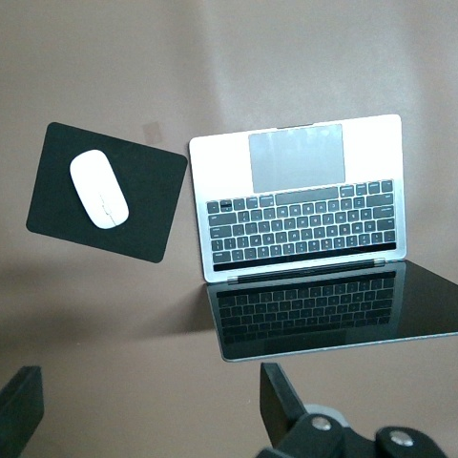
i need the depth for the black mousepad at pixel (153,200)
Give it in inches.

approx. 21.2 inches

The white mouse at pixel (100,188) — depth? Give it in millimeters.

approx. 513 millimeters

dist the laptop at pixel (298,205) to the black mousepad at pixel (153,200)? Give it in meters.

approx. 0.210 meters

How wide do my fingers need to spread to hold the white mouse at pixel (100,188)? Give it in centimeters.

approx. 5.7 centimeters

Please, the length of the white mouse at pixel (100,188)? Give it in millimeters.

approx. 112 millimeters

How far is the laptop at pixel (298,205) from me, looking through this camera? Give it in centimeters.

approx. 53.4 centimeters

